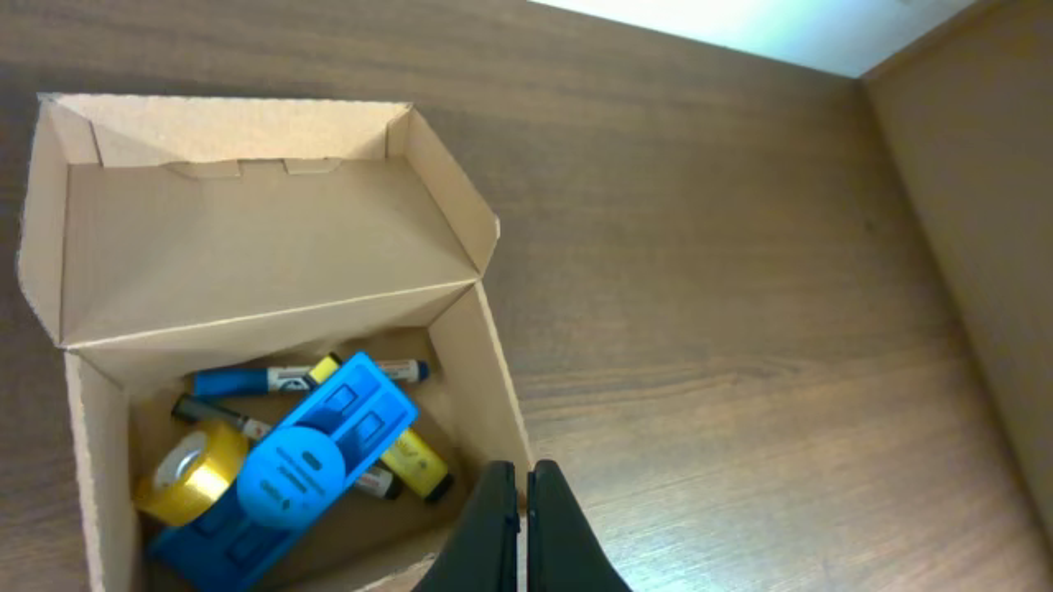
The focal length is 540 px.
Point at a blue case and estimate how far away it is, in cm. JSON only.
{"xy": [331, 438], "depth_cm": 29.4}
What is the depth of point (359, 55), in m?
0.44
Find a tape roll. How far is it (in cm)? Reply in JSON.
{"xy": [176, 492], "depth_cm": 25.3}
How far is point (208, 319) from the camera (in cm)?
24.2
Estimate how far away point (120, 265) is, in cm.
24.8
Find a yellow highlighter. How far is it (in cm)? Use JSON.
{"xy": [412, 459], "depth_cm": 33.8}
